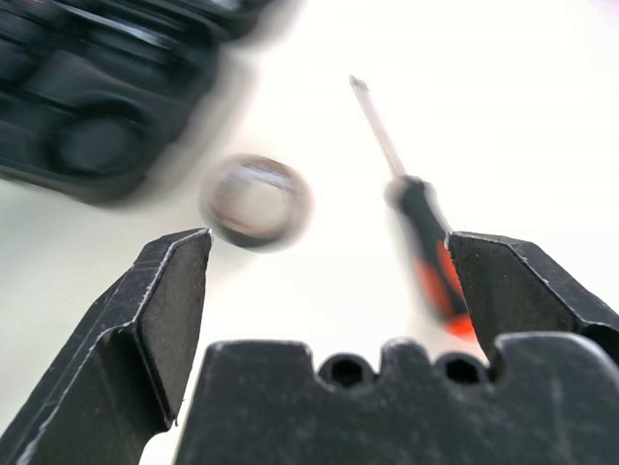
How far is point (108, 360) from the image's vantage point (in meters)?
0.058

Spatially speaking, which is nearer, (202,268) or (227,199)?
(202,268)

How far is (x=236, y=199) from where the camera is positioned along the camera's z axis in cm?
21.8

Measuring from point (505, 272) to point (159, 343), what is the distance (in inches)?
2.68

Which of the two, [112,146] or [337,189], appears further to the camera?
[337,189]

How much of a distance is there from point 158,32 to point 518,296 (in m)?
0.262

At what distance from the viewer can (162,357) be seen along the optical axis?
6.6 cm

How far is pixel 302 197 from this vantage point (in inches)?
9.09

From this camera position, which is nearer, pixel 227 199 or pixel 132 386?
pixel 132 386

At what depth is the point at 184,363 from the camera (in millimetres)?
74

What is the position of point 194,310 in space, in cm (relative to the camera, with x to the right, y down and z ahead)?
(-2.5, 1.8, 8.6)

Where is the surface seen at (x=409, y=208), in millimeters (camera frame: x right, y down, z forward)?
(61, -13, 228)

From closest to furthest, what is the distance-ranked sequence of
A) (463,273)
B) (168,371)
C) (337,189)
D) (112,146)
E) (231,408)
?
(231,408), (168,371), (463,273), (112,146), (337,189)

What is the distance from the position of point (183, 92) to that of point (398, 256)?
165 mm

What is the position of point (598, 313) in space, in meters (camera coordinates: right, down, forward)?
(0.047, 0.013, 0.061)

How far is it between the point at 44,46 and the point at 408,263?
25.5cm

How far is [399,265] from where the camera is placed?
221 mm

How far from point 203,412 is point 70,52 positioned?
0.837 feet

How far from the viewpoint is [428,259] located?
0.211 m

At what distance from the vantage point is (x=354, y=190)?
237 millimetres

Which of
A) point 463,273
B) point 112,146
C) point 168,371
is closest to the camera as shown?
point 168,371

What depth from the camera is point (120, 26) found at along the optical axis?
24.4 centimetres

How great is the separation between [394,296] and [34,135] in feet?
0.699
